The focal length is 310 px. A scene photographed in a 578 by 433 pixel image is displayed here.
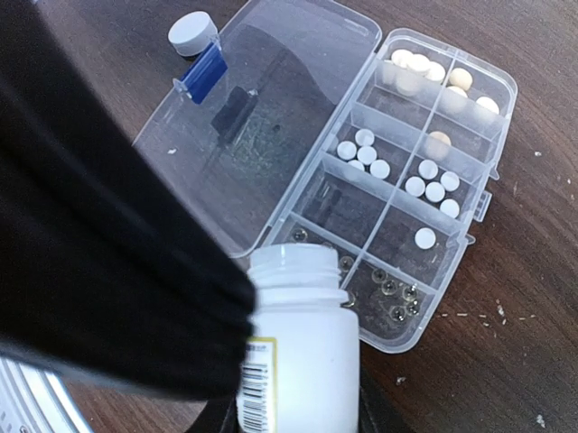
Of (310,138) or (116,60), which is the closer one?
(310,138)

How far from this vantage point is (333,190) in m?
0.125

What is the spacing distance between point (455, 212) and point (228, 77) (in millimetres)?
131

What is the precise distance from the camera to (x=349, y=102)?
120mm

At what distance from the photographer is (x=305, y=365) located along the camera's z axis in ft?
0.199

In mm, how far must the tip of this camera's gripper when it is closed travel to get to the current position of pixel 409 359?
46

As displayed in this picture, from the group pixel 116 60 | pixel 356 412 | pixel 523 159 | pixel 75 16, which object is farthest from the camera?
pixel 75 16

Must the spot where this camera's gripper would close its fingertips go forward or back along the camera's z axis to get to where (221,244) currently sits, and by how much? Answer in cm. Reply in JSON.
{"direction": "forward", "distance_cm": 3.8}

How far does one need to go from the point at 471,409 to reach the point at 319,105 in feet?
0.499

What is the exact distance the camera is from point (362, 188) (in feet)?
0.403

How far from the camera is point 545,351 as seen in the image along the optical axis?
0.092m

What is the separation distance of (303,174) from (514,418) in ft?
0.465

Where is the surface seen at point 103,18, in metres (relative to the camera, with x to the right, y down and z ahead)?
(-0.176, -0.182, 0.206)

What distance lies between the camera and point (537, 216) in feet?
0.348

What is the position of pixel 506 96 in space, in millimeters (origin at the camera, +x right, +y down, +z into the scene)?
(103, -57, 116)

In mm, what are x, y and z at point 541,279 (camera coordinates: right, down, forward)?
(107, 28, 100)

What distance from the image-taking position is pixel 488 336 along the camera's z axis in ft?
0.329

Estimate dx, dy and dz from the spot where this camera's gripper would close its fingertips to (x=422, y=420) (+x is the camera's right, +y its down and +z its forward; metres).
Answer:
(0.051, 0.030, 0.005)

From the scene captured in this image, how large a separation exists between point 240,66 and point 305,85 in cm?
4.1

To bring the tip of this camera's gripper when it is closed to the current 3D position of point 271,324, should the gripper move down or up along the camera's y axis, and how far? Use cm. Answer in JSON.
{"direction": "up", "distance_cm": 3.0}

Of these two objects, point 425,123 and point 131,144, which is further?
point 131,144

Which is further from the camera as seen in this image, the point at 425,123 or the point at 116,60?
the point at 116,60

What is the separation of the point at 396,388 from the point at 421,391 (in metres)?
0.011

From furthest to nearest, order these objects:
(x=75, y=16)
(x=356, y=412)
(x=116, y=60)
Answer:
(x=75, y=16) > (x=116, y=60) > (x=356, y=412)

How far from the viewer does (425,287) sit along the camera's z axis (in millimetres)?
102

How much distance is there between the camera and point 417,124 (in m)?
0.123

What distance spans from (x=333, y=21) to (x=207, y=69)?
79 millimetres
